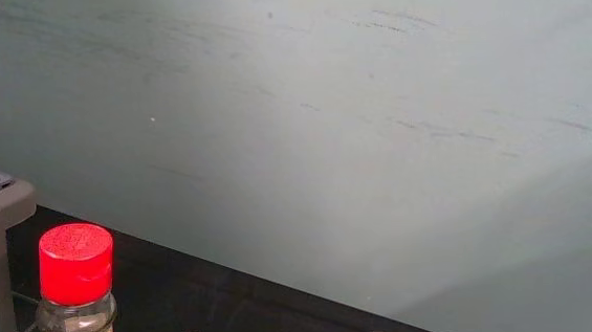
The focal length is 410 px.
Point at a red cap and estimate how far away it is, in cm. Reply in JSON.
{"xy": [75, 251], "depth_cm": 16.7}
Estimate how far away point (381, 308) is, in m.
0.777
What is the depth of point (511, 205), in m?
0.639
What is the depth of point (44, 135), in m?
0.819
